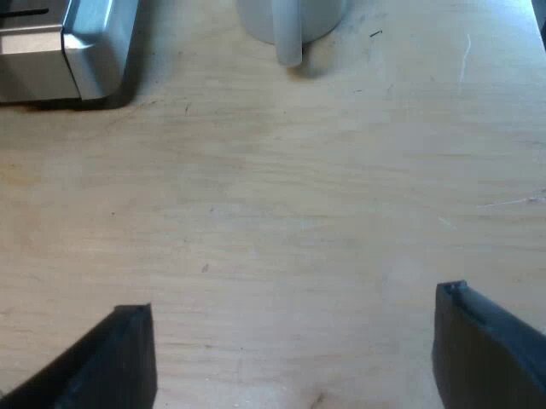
The vector from the surface at (x=349, y=19) to the white mug located at (x=291, y=21) has a length of 9 cm.
The camera sees the surface at (x=84, y=366) at a depth of 8 cm.
The z-distance from the camera to the white mug located at (x=291, y=21) is 31 cm.
Of the surface at (x=275, y=374) and the surface at (x=224, y=14), nearest the camera position is the surface at (x=275, y=374).
In the real scene, the surface at (x=275, y=374) and the surface at (x=106, y=166) are separated by 17 cm, point to point.
The direct distance between the surface at (x=224, y=14) and the surface at (x=398, y=171) works out to 19 cm.
